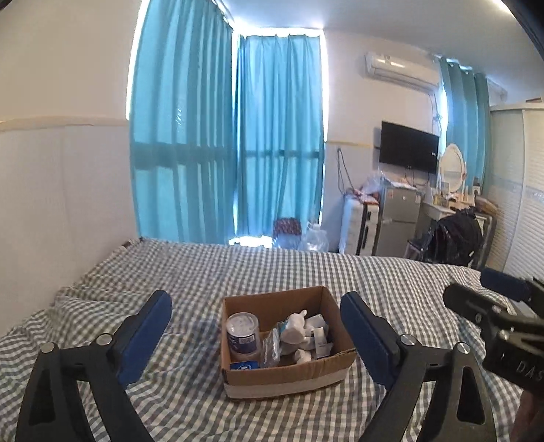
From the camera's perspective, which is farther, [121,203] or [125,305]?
[121,203]

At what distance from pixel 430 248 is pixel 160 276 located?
152.6cm

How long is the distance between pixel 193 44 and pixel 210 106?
533 millimetres

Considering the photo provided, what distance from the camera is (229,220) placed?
231.0cm

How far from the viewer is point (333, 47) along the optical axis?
1839 millimetres

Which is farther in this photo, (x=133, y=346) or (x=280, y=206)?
(x=280, y=206)

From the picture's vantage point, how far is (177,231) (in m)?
1.228

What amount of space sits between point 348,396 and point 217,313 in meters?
0.344

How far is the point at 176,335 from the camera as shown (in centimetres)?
39.8

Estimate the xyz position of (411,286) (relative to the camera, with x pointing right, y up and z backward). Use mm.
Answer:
(417, -187, -559)

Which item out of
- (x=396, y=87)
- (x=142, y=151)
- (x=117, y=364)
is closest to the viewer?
(x=117, y=364)

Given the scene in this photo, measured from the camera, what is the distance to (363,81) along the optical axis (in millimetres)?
1898

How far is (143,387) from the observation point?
269mm

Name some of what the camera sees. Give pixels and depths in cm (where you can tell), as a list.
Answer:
- gingham bedspread [191, 266]: 68.1 cm
- clear plastic packet [272, 348]
- white figurine [293, 328]: 36.6 cm
- blue label [243, 342]: 36.1 cm

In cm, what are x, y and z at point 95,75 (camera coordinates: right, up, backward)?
(-57.2, 50.2, -45.7)

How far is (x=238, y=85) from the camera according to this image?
2.073 metres

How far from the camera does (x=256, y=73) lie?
2.074 m

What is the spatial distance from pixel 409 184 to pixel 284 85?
65.20 inches
